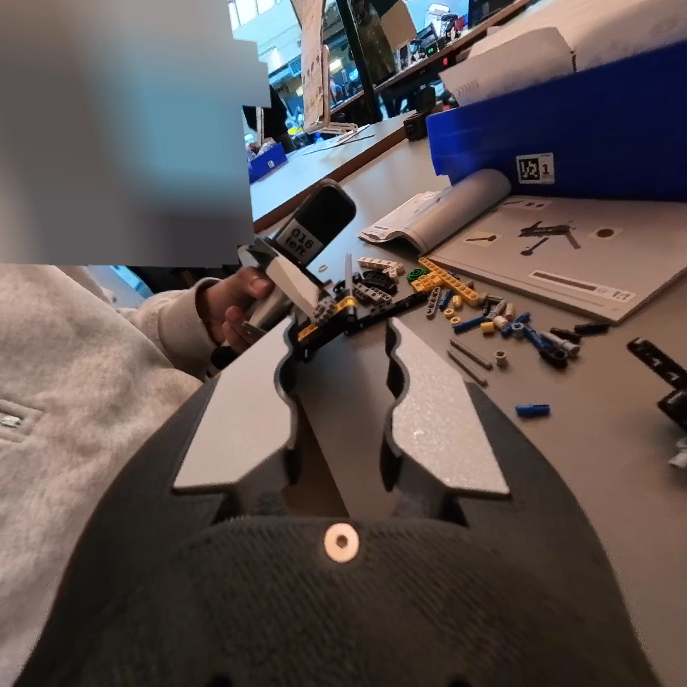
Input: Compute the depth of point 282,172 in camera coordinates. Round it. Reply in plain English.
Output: 151 centimetres.
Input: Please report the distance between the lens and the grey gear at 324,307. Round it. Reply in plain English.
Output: Roughly 15 centimetres from the viewpoint.
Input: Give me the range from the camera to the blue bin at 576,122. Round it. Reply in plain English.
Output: Somewhere near 24 centimetres.
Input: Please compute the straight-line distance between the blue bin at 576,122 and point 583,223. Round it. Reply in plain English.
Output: Roughly 8 centimetres.
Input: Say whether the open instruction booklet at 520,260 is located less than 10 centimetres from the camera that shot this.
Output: No
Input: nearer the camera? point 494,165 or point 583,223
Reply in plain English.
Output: Point 583,223 is in front.
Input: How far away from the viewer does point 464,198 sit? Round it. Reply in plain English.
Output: Its depth is about 32 centimetres.
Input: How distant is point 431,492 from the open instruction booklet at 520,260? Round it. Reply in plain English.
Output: Straight line: 25 centimetres.
